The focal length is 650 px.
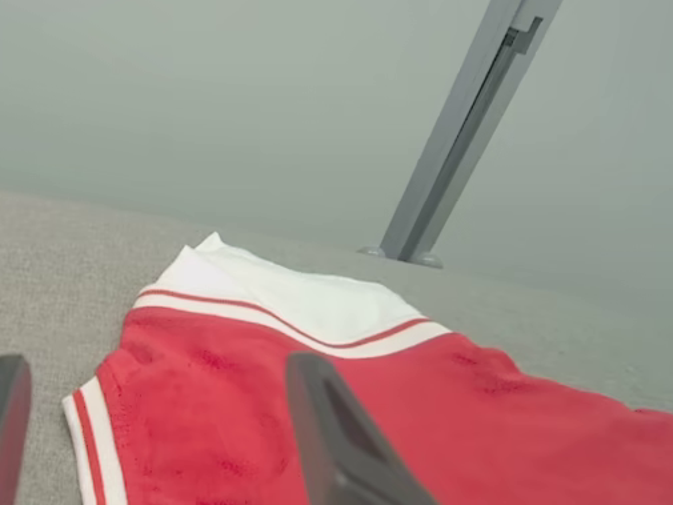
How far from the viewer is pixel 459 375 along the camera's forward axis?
1.024 feet

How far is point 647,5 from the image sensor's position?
73.4cm

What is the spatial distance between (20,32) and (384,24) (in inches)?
13.57

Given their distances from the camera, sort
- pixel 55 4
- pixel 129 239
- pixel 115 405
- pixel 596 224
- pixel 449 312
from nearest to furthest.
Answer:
pixel 115 405 < pixel 129 239 < pixel 449 312 < pixel 55 4 < pixel 596 224

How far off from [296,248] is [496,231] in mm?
446

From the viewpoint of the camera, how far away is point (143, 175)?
2.226 ft

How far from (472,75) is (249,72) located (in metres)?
0.224

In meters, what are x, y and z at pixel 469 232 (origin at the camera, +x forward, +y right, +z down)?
(0.820, 0.148, -0.020)

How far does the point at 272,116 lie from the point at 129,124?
145 mm

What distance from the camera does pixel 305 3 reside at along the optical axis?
0.643 metres

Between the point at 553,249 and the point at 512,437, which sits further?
the point at 553,249

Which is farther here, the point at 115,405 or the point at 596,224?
the point at 596,224

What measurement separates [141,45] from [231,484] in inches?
20.29

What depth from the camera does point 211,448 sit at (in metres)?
0.220

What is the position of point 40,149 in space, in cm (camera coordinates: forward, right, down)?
(63.8, -30.1, -10.9)

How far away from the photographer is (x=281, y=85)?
2.211 feet

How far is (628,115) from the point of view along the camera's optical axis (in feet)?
2.583

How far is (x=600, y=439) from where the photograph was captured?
1.024 feet

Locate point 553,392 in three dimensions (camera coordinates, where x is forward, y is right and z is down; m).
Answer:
(0.327, 0.098, 0.066)

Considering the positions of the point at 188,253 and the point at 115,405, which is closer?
the point at 115,405

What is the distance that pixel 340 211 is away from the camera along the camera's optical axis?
29.79 inches

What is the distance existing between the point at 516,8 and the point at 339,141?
20.2cm

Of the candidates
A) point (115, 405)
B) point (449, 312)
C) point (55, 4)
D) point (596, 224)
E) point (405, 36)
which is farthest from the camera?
point (596, 224)
